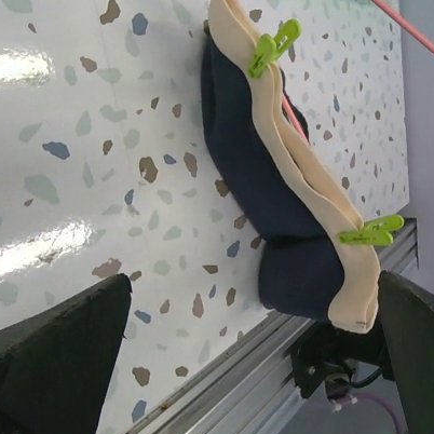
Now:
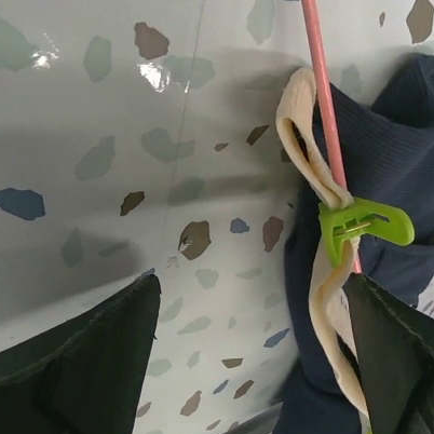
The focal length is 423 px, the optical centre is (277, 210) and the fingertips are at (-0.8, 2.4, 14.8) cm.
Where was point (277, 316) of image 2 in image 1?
[226, 229]
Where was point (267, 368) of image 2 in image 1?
[241, 277]
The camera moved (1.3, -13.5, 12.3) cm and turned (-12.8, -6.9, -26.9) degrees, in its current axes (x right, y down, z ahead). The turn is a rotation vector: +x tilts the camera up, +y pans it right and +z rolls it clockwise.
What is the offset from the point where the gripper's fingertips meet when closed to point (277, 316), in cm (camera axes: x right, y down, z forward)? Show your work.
In image 1: (226, 229)
Lens distortion: small
Without the rotation = (226, 229) rotated by (12.8, 6.9, 26.9) degrees = (294, 123)
Shift in y = 123 − 316 = -193 px
Pixels from centre = 123 − 210 = -87 px
Depth = (focal length × move down − pixels from centre × move ahead) / shift = (423 × (-13.5) − (-87) × 12.3) / (-193) = (-5710.5 − (-1070.1)) / (-193) = -4640.4 / (-193) = 24.0 cm
Right of the camera = (x − centre x) × depth / focal length = (277 − 277) × 24.0 / 423 = 0.0 cm
Down from the camera = (y − centre y) × depth / focal length = (316 − 210) × 24.0 / 423 = 6.0 cm
Offset = (right, down, depth) − fingertips = (0.0, 6.0, 24.0) − (-0.8, 2.4, 14.8) = (0.8, 3.6, 9.2) cm
Between the fingers? no
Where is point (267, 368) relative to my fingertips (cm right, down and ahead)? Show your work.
In image 1: (241, 277)
Lens distortion: small
Without the rotation = (241, 277) rotated by (12.8, 6.9, 26.9) degrees = (286, 174)
Shift in y = 174 − 368 = -194 px
Pixels from centre = 174 − 210 = -36 px
Depth = (focal length × move down − pixels from centre × move ahead) / shift = (423 × (-13.5) − (-36) × 12.3) / (-194) = (-5710.5 − (-442.8)) / (-194) = -5267.7 / (-194) = 27.2 cm
Right of the camera = (x − centre x) × depth / focal length = (267 − 277) × 27.2 / 423 = -0.6 cm
Down from the camera = (y − centre y) × depth / focal length = (368 − 210) × 27.2 / 423 = 10.2 cm
Offset = (right, down, depth) − fingertips = (-0.6, 10.2, 27.2) − (-0.8, 2.4, 14.8) = (0.2, 7.8, 12.4) cm
Between the fingers? no
